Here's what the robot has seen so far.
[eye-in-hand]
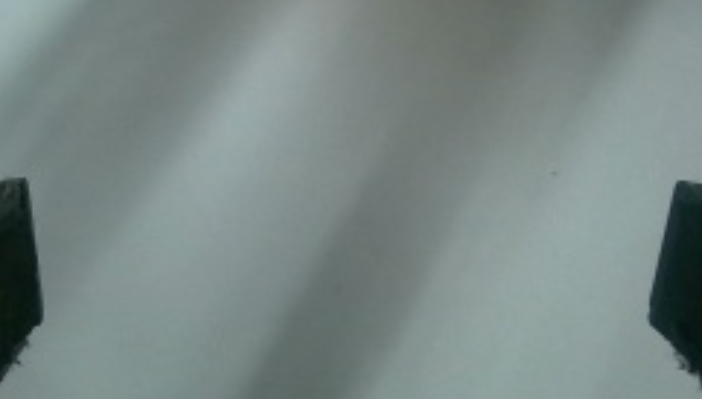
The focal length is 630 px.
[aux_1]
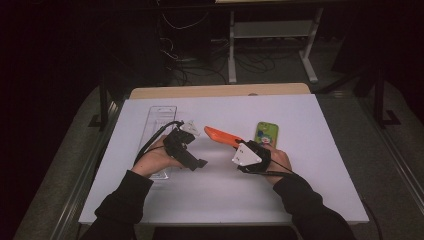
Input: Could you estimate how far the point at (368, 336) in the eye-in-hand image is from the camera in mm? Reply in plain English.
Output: Along the camera's viewing axis, the point at (368, 336) in the eye-in-hand image is 175 mm out.
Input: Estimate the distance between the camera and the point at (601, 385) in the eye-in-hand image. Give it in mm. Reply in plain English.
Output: The depth of the point at (601, 385) in the eye-in-hand image is 179 mm.
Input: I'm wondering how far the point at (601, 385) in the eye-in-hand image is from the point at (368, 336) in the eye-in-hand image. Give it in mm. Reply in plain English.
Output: The vector from the point at (368, 336) in the eye-in-hand image to the point at (601, 385) in the eye-in-hand image has a length of 63 mm.
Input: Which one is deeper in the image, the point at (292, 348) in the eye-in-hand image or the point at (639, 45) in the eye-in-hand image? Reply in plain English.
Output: Given the point at (639, 45) in the eye-in-hand image and the point at (292, 348) in the eye-in-hand image, the farther one from the lens is the point at (639, 45) in the eye-in-hand image.
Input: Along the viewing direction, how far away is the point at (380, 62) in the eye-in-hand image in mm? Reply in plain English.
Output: Looking through the camera, the point at (380, 62) in the eye-in-hand image is about 194 mm away.
